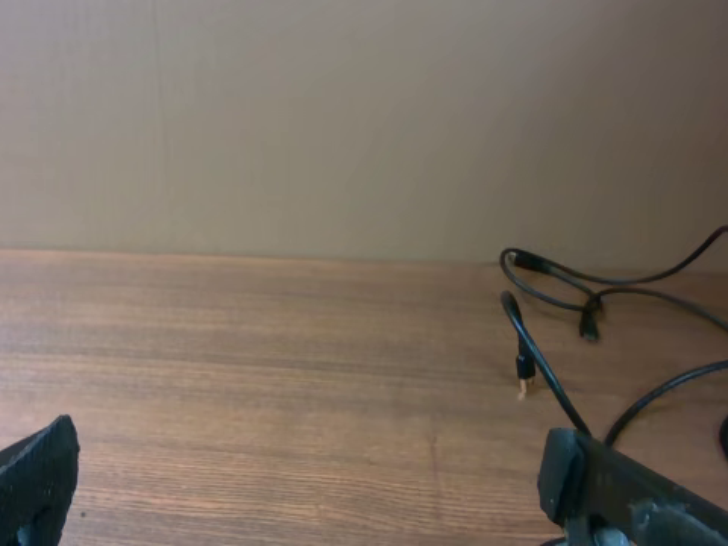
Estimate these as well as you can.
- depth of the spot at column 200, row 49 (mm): 531
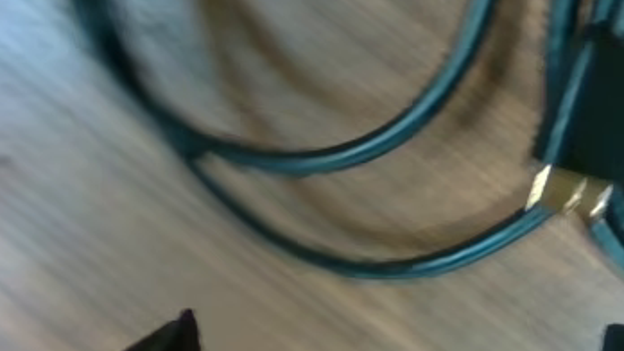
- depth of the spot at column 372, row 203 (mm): 146
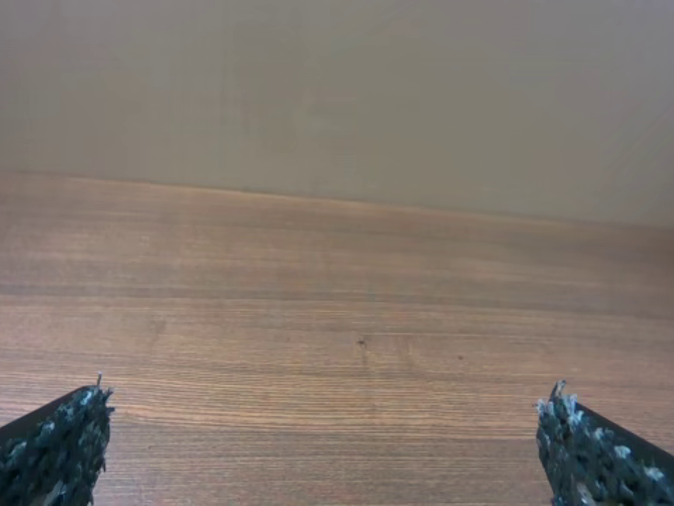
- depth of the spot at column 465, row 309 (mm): 443
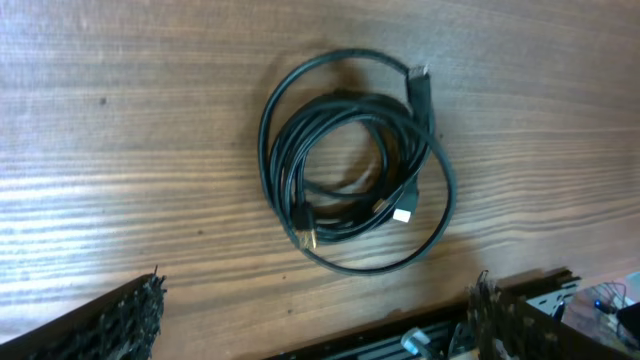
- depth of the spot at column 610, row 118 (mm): 371
